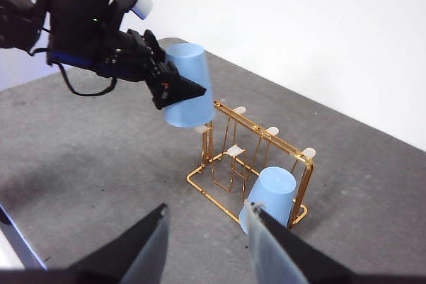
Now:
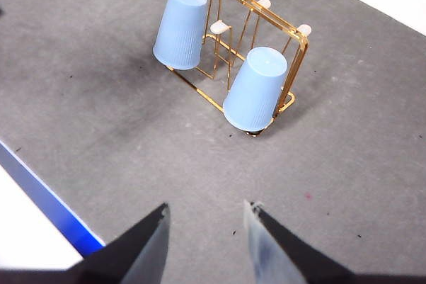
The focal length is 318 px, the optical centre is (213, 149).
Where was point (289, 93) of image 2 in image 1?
[302, 205]
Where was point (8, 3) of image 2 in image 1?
[56, 127]
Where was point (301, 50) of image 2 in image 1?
[308, 170]
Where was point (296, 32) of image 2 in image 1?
[301, 155]
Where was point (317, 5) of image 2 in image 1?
[322, 126]
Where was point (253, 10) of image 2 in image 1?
[263, 137]
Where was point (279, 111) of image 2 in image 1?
[293, 223]
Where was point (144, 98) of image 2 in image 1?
hidden
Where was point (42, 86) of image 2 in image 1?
[77, 199]
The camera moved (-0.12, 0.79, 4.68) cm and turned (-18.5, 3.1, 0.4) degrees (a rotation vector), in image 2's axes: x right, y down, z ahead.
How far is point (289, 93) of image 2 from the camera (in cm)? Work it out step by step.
In image 1: (302, 205)
Lens distortion: small
Without the rotation = (302, 205) rotated by (18.5, -3.1, -0.4) degrees = (283, 101)
Disparity in y = 101 − 93 = 8 px, too small to triangulate
Depth by eye ≈ 59.0 cm
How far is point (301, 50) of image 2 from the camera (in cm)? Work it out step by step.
In image 1: (308, 170)
Lens distortion: small
Without the rotation = (308, 170) rotated by (18.5, -3.1, -0.4) degrees = (292, 65)
Disparity in y = 65 − 50 = 15 px
Pixels from centre = 65 − 149 = -84 px
Depth = (focal length × move down − pixels from centre × move ahead) / disparity = (318 × 0.79 − (-84) × 4.68) / 15 = (251.22 − (-393.12)) / 15 = 644.34 / 15 = 43.0 cm
